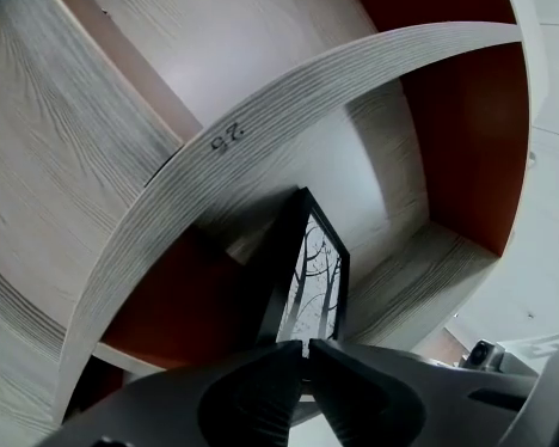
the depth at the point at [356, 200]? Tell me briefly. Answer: Depth: 19.8 cm.
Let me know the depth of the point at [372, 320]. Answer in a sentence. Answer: It's about 20.1 cm away.
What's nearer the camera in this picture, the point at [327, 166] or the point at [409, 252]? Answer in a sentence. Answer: The nearer one is the point at [327, 166].
